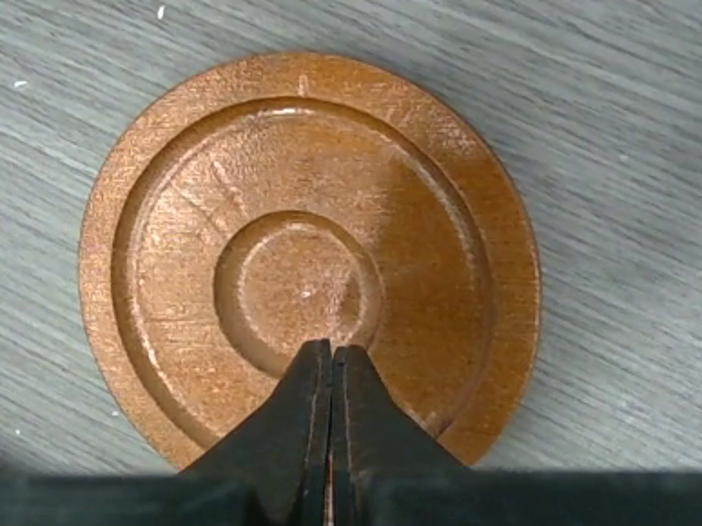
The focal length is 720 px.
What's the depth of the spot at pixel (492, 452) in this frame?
Approximately 17.0 cm.
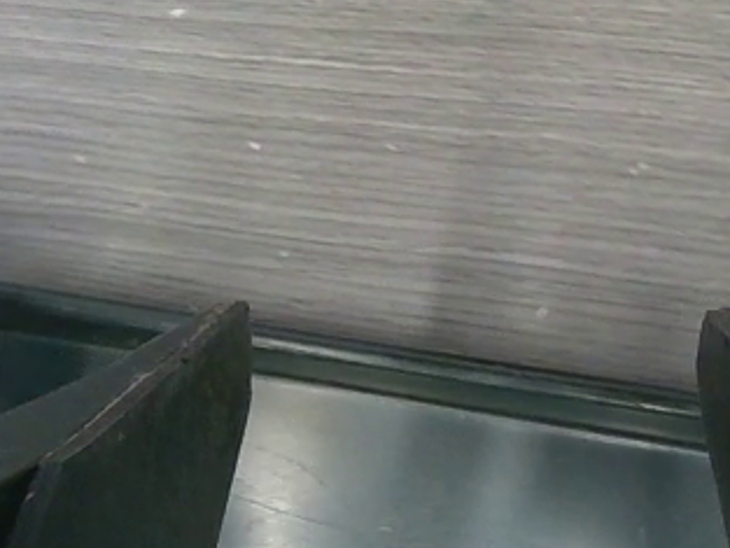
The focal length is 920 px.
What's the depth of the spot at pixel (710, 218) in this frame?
Approximately 23.9 cm.
